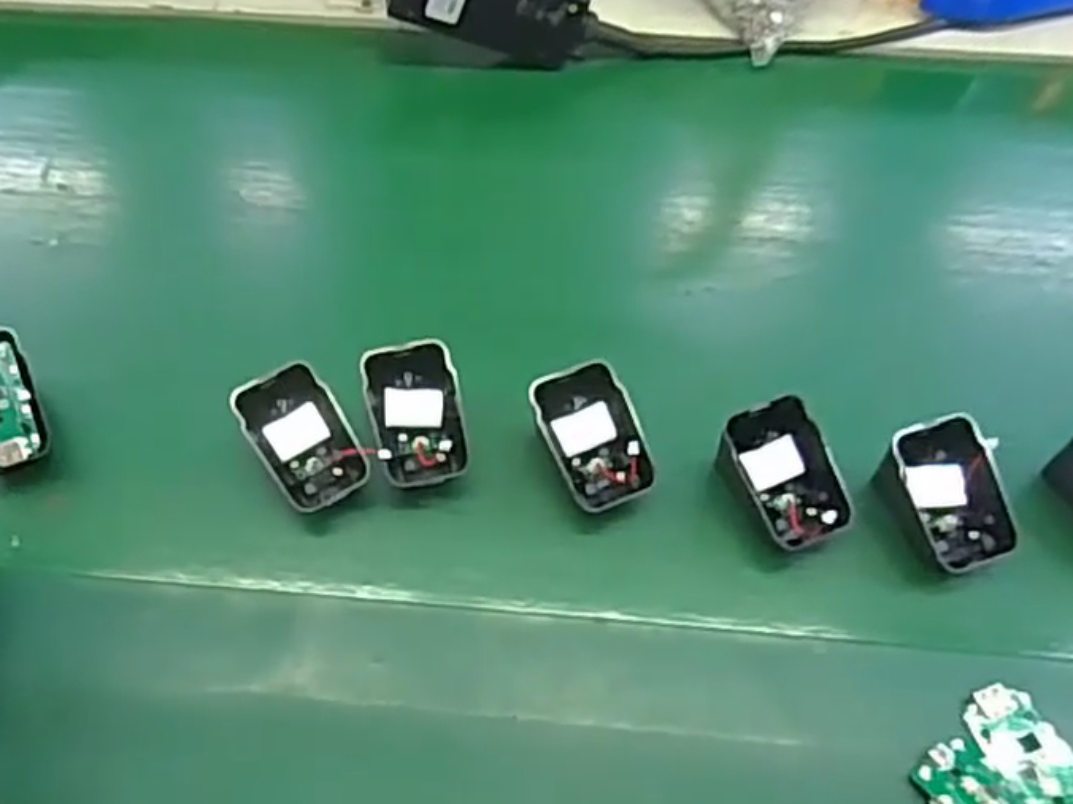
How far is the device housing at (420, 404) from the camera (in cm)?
48.6
